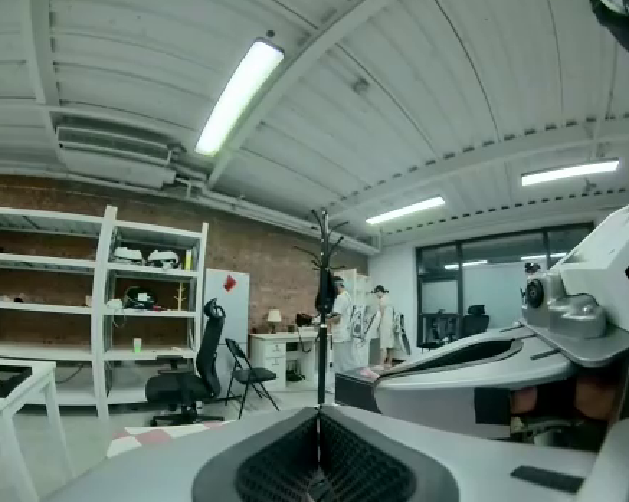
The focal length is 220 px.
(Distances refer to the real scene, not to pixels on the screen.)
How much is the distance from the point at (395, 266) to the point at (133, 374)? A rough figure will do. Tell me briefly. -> roughly 5.2 m
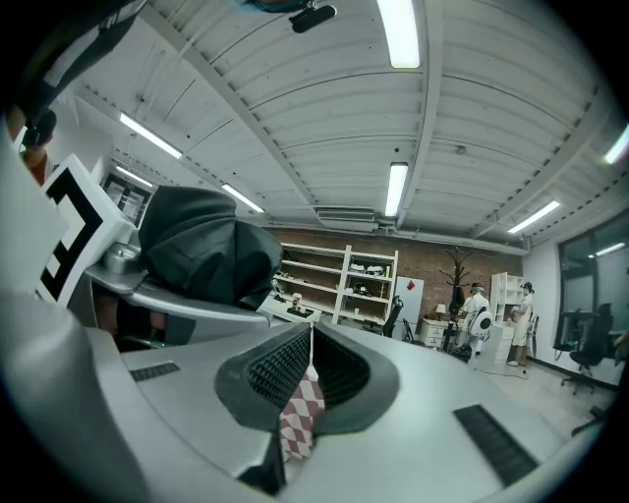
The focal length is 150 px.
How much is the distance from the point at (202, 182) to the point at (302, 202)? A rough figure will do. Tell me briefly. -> roughly 2.7 m
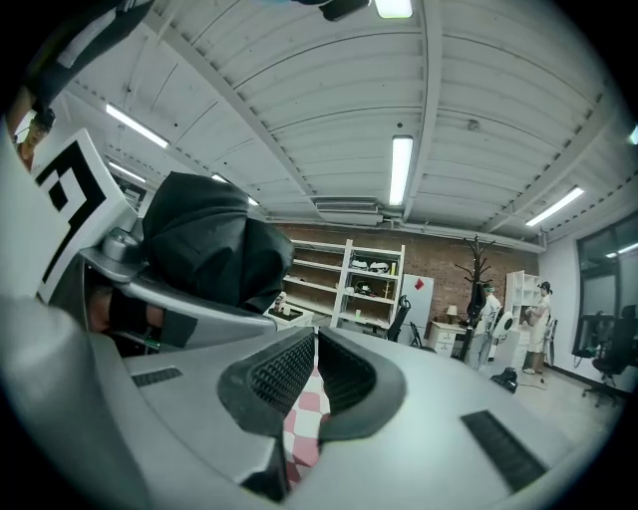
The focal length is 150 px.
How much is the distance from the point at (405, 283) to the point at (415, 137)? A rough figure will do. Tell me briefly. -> roughly 2.2 m
